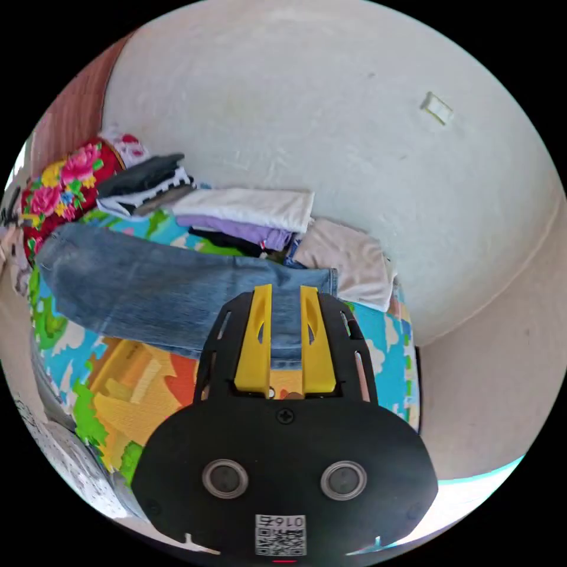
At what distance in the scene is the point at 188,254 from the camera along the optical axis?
0.529 metres

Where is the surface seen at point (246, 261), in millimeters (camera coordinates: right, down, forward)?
(-136, -93, 552)

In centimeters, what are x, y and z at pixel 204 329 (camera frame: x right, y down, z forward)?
(-20.3, 10.1, 37.2)

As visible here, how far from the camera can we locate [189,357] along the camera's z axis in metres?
0.338

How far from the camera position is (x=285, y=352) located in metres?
0.413

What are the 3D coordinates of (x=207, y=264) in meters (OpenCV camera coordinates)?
(-0.268, -0.081, 0.523)

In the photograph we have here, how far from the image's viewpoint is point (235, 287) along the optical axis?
0.480m

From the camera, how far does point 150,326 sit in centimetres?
32.7

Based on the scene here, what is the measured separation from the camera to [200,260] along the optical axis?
0.534 m

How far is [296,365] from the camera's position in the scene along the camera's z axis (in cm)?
40.1

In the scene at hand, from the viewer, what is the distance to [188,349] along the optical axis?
1.136ft

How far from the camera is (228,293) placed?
1.480 ft
